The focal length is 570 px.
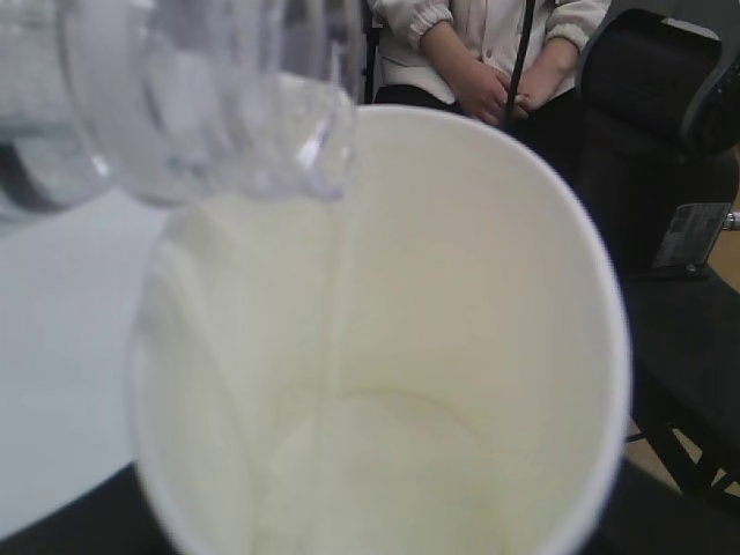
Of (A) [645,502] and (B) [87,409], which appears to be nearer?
(A) [645,502]

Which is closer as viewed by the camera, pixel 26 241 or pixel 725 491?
pixel 725 491

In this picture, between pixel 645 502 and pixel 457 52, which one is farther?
pixel 457 52

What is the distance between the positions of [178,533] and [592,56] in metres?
0.316

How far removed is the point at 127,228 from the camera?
466mm

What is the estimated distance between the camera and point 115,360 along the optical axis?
358 millimetres

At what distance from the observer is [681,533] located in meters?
0.064

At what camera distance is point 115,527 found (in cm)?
6.6

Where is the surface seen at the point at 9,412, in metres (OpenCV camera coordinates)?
(-0.205, 0.088, 0.327)

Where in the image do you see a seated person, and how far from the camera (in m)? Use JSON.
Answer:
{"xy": [485, 57], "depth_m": 1.089}

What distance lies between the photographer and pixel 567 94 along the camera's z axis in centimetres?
105.8

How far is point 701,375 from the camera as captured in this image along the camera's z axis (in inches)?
12.18

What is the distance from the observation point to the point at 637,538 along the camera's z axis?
63 mm

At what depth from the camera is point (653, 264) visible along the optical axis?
0.357m

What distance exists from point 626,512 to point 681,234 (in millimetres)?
318

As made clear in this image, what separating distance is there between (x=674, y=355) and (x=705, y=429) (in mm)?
42

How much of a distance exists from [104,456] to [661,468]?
1.008ft

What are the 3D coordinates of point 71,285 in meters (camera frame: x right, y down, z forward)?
(-0.214, 0.019, 0.411)

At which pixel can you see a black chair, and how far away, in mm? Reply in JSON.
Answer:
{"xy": [723, 347], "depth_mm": 324}
